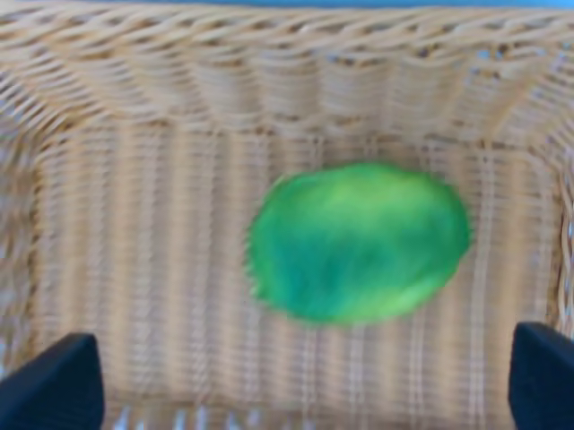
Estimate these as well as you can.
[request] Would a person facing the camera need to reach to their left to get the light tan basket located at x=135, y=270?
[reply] no
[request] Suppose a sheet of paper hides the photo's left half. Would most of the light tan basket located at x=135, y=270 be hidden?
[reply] yes
